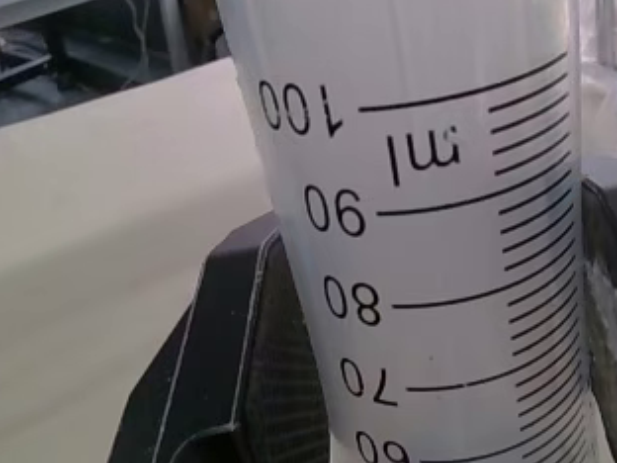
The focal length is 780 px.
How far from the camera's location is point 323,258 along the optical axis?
0.075 m

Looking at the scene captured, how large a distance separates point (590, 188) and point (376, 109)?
0.027 meters

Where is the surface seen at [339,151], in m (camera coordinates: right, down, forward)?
(0.003, -0.007, 0.069)

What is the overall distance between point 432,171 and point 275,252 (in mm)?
21

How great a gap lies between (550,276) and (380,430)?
0.94 inches

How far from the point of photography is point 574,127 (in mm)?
74

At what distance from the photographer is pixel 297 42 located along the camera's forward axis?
0.217 ft

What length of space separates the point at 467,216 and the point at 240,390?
25 mm

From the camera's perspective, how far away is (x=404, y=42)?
0.063 metres

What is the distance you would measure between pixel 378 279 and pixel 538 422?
26mm

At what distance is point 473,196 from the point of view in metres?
0.068

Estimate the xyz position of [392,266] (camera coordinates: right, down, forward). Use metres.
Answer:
(0.008, 0.003, 0.071)

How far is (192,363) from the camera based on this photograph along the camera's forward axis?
2.71 inches

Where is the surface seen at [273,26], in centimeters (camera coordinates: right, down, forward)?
(-0.3, -1.8, 6.7)

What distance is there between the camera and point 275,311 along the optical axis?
76 mm

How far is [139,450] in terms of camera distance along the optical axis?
0.064m

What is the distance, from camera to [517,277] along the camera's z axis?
7.3 centimetres
